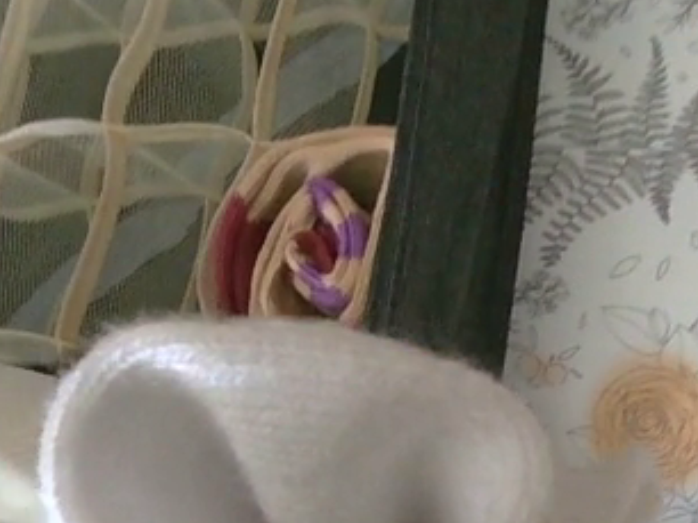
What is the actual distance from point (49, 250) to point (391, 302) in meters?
0.24

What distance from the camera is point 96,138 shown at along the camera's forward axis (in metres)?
0.35

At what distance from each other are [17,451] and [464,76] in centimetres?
20.0

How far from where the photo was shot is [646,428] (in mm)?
293

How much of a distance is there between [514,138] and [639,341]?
8.7 cm

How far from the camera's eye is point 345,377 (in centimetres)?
5.8

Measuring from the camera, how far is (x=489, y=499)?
0.190 ft

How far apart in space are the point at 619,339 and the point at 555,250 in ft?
0.14

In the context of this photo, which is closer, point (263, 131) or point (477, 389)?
point (477, 389)

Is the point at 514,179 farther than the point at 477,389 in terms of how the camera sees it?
Yes

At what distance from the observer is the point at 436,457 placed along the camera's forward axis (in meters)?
0.06

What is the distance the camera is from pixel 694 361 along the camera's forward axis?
11.56 inches

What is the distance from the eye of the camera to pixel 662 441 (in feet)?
0.95

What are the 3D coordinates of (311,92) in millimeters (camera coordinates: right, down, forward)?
(-16, -74, 398)

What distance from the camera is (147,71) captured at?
0.39 meters

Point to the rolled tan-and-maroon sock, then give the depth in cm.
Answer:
(295, 234), 29.4 cm

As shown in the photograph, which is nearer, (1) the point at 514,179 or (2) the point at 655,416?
(2) the point at 655,416

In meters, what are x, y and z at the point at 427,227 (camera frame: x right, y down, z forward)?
(0.023, -0.010, 0.257)
